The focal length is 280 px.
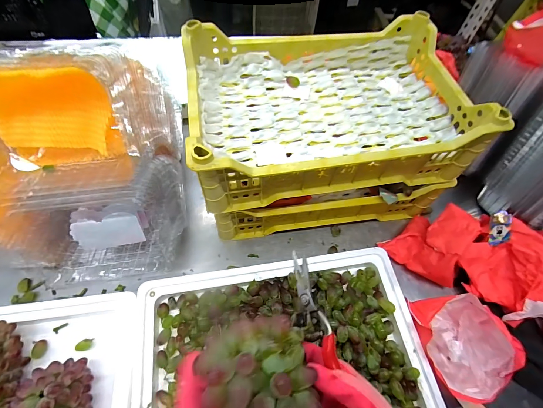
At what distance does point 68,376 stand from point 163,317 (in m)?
0.135

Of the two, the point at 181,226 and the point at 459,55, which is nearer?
the point at 181,226

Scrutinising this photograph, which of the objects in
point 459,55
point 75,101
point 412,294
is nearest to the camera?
point 75,101

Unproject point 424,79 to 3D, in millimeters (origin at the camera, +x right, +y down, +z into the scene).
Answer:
(301, -244, 540)

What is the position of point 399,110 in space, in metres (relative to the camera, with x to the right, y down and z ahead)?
(0.240, -0.174, 0.515)

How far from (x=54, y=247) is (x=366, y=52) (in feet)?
2.175

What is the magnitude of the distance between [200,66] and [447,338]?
616 mm

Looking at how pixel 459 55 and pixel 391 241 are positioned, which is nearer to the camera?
pixel 391 241

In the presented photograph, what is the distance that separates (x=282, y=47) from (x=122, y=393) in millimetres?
610

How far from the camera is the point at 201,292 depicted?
490mm

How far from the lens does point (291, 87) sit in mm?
526

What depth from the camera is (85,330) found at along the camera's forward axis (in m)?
0.457

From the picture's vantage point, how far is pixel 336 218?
1.894ft

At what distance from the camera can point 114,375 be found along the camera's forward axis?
407 millimetres

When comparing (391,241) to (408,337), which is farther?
(391,241)

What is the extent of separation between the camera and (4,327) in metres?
0.413

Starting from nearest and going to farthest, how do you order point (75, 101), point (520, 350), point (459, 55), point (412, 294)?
point (75, 101)
point (520, 350)
point (412, 294)
point (459, 55)

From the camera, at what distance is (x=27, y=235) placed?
1.252 feet

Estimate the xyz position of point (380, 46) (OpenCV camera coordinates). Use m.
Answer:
(0.220, -0.319, 0.559)

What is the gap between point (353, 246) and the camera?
0.571 meters

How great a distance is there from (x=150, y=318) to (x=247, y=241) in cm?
21.9

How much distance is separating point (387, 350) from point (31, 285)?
62.2 cm

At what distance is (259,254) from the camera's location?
0.553 metres
